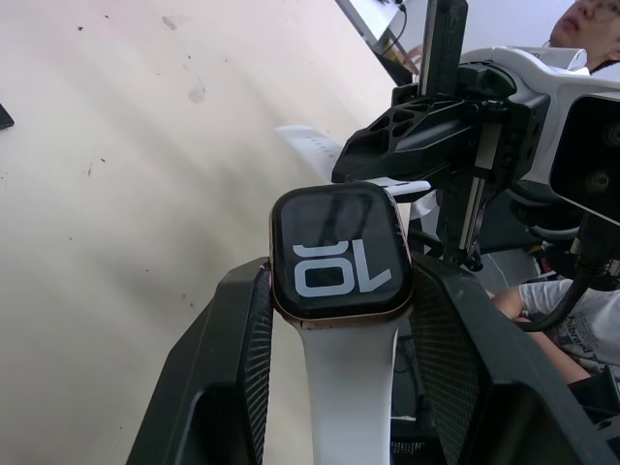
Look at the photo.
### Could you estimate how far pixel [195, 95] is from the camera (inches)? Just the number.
8.7

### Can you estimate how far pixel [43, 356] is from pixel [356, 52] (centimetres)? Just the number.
45.0

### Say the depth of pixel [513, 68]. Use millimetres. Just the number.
155

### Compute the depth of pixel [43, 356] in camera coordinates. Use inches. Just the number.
4.8

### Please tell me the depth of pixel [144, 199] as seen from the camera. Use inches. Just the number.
6.8

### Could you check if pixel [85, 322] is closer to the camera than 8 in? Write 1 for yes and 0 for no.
1

